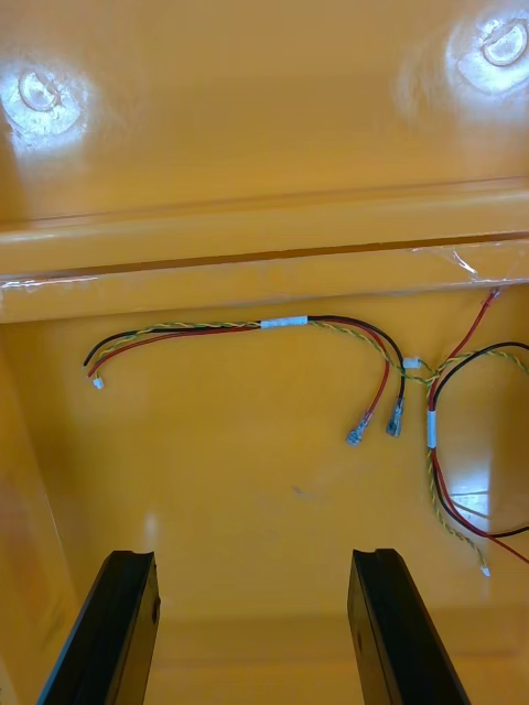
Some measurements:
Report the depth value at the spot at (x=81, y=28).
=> Its depth is about 19 cm.
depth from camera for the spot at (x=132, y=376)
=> It's roughly 24 cm from the lens.
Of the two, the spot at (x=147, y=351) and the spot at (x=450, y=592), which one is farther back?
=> The spot at (x=450, y=592) lies farther out.
